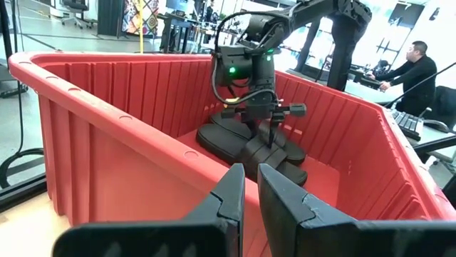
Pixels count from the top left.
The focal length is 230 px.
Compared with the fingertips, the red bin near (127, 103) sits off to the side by 18.8 centimetres to the left.
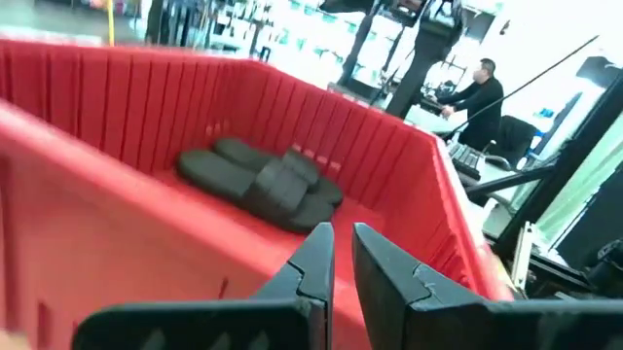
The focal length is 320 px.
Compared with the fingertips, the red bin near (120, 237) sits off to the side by 11.6 centimetres to the left.
